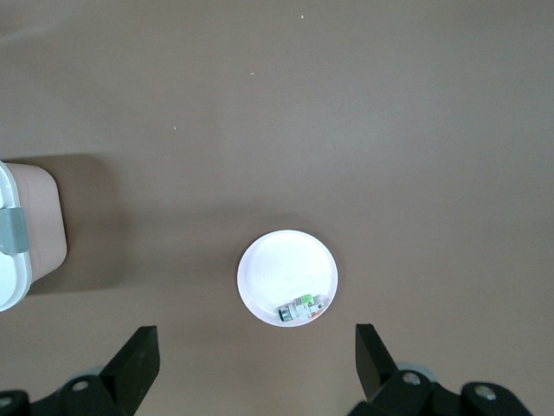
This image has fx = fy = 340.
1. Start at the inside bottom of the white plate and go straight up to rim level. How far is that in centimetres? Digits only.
1.1
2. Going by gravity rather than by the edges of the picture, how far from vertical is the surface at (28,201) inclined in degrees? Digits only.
13
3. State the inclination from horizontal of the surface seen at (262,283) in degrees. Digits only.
2
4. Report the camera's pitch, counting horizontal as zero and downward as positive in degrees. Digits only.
83
